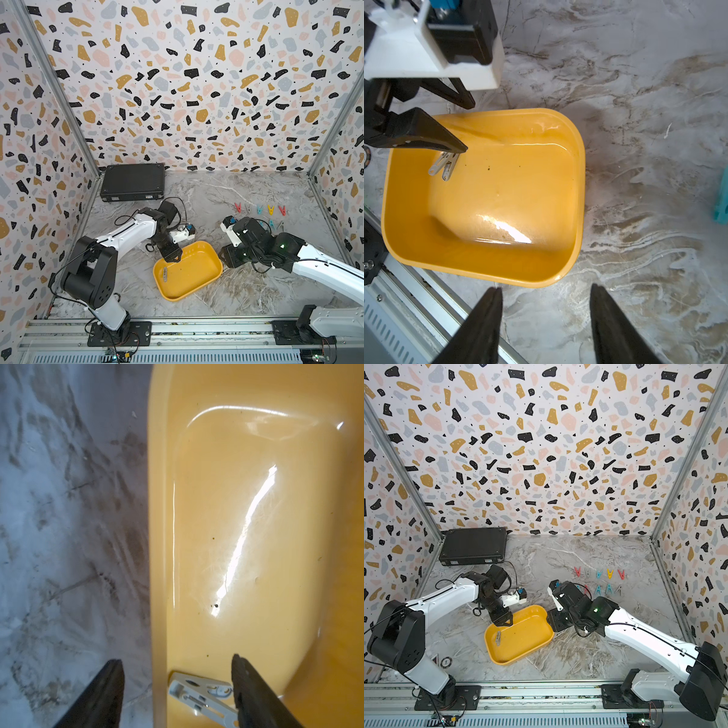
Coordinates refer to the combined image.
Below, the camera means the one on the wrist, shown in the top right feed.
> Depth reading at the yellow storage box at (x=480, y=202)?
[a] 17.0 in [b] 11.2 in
[b]
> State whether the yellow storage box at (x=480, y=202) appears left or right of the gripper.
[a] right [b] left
[b]
